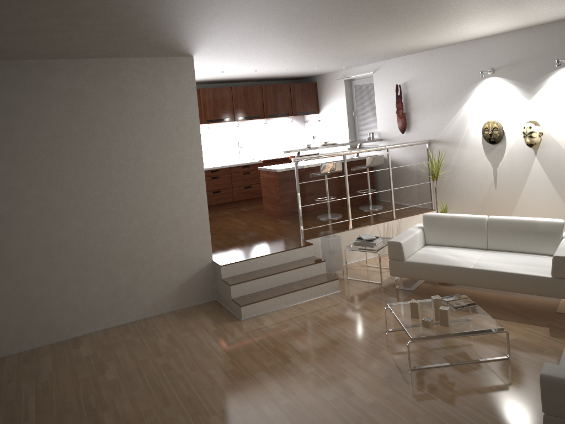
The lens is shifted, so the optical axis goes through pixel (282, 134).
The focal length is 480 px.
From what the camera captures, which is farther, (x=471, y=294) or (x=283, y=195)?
(x=283, y=195)

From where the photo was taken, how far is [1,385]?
4049 mm

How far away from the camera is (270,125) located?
9.96 m

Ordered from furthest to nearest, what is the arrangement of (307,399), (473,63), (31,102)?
(473,63) > (31,102) > (307,399)

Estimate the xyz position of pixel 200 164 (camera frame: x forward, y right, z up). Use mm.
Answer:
(5512, -941, -344)

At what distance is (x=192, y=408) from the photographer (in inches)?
136

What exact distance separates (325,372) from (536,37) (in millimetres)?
4314

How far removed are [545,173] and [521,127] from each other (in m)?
0.60

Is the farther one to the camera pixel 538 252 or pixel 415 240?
pixel 415 240

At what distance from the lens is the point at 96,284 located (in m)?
4.98

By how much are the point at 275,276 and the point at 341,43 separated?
2.74 metres

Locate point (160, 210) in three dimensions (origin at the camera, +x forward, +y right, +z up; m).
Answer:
(5.29, -1.34, -0.83)

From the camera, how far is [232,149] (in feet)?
30.7

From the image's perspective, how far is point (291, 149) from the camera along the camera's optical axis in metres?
7.37

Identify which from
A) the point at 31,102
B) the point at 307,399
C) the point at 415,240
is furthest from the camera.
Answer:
the point at 415,240

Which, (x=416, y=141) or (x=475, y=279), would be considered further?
(x=416, y=141)

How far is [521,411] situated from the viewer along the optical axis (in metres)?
3.11

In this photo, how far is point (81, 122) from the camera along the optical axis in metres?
4.94

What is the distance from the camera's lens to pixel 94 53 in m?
4.66

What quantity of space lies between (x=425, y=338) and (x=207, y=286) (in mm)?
2685

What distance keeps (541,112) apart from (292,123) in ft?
17.7

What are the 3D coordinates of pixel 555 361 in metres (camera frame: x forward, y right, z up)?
(3.65, 2.06, -1.71)

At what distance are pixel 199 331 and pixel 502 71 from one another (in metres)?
4.62
